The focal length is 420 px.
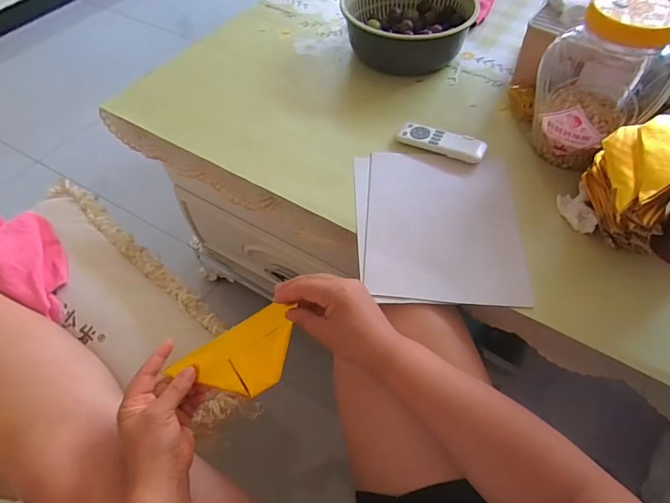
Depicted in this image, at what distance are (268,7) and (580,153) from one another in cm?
67.9

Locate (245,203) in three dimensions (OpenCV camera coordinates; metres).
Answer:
(-0.130, -0.068, 0.628)

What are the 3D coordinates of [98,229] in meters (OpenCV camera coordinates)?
(-0.402, -0.035, 0.738)

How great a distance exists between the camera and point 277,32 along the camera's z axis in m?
0.82

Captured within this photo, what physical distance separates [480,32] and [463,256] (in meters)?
0.55

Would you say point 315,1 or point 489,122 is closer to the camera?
point 489,122

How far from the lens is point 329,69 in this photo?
744mm

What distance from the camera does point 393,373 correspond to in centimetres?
38.1

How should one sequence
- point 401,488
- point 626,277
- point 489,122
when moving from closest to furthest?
point 401,488 → point 626,277 → point 489,122

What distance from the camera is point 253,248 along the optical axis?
0.83 meters

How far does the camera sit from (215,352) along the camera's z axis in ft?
1.52

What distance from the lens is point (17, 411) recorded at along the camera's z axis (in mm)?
466

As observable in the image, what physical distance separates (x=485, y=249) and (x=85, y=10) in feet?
8.24

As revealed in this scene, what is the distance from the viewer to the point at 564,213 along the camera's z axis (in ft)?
1.74

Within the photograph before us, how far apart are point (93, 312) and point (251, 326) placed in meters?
0.30

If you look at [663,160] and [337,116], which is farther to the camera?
[337,116]

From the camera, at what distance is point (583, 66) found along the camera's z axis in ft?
1.94

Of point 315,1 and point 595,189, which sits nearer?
point 595,189

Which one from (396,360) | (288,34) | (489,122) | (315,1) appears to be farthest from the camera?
(315,1)

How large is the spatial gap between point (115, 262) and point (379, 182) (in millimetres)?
435

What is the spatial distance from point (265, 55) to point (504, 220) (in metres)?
0.52

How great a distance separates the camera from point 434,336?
17.58 inches

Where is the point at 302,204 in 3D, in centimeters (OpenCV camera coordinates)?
(-4.2, -6.0, 56.4)
